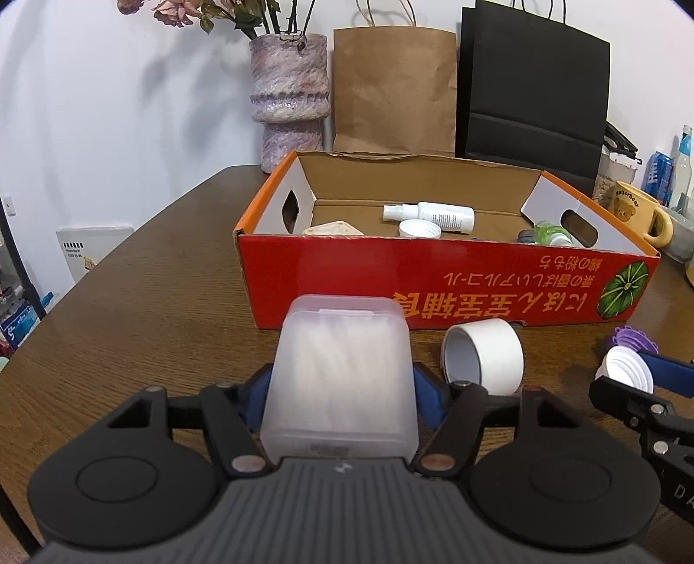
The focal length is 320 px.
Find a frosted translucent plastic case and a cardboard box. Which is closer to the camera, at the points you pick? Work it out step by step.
Frosted translucent plastic case: at (341, 394), depth ~ 11.8 cm
Cardboard box: at (449, 280), depth ~ 18.5 cm
Depths: 11.8 < 18.5
Answer: frosted translucent plastic case
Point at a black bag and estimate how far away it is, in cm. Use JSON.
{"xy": [533, 77], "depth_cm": 35.7}
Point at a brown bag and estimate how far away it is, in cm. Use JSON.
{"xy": [394, 75], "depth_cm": 43.6}
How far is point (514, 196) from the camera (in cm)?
38.1
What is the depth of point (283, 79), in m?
0.404
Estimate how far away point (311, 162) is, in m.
0.362
